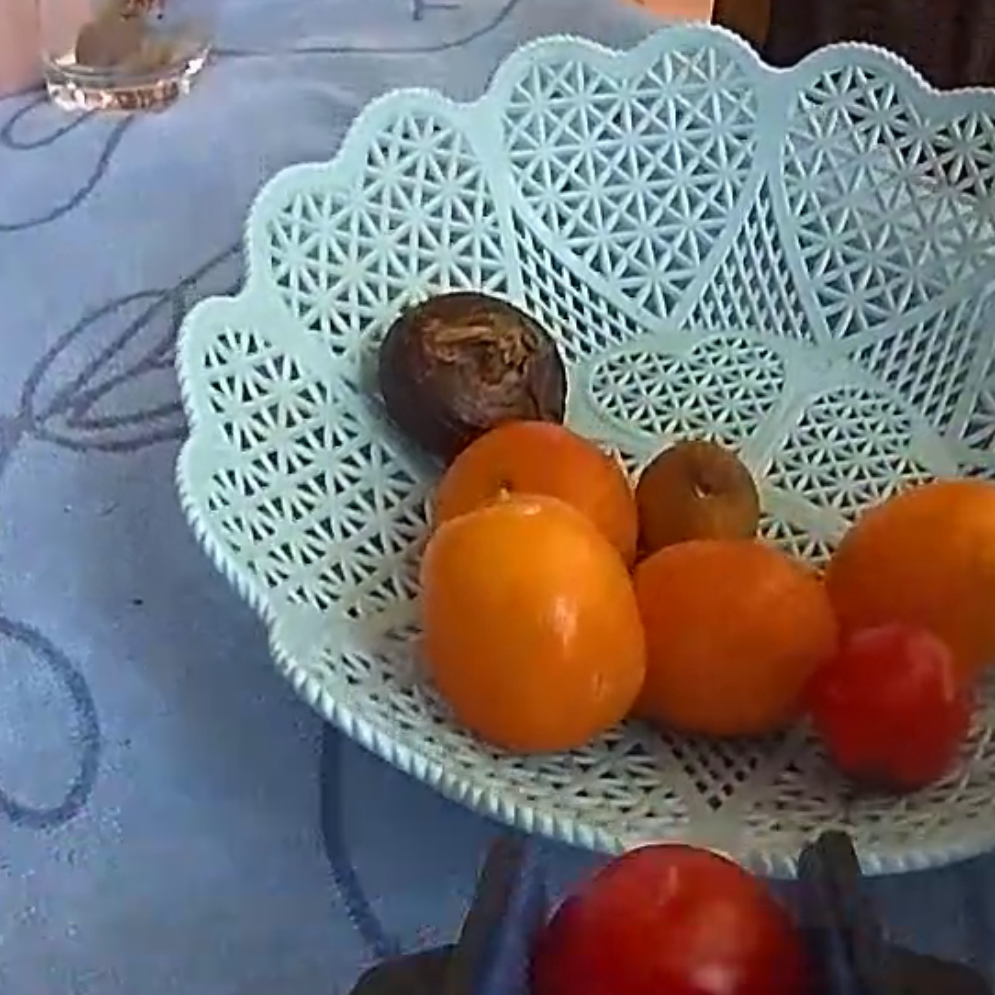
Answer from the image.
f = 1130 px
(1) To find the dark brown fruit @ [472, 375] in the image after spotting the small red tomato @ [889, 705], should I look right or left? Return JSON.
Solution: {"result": "left"}
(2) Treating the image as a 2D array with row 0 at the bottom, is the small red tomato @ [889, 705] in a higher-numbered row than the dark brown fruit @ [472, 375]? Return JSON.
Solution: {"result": "no"}
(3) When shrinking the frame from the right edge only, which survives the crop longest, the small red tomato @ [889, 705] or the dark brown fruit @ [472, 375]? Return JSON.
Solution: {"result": "the dark brown fruit"}
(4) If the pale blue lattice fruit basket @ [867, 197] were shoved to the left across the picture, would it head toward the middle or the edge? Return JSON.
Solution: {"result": "the middle"}
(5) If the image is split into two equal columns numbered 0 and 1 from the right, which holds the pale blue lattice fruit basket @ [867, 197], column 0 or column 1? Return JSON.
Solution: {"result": "column 0"}
